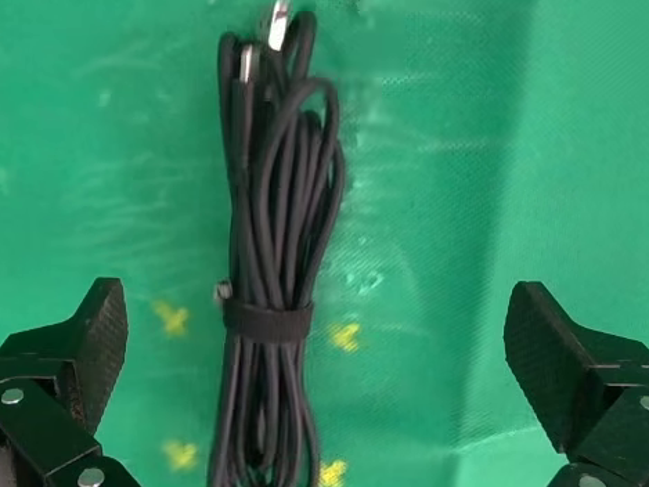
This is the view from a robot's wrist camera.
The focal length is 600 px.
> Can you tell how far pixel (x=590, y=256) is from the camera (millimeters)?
207 millimeters
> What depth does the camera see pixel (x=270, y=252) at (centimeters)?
19.4 centimeters
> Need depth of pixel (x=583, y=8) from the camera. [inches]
7.2 inches
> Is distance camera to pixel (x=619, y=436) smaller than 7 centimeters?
nope
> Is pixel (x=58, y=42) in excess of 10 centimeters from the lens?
yep
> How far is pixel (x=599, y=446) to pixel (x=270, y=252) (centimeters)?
11.9 centimeters
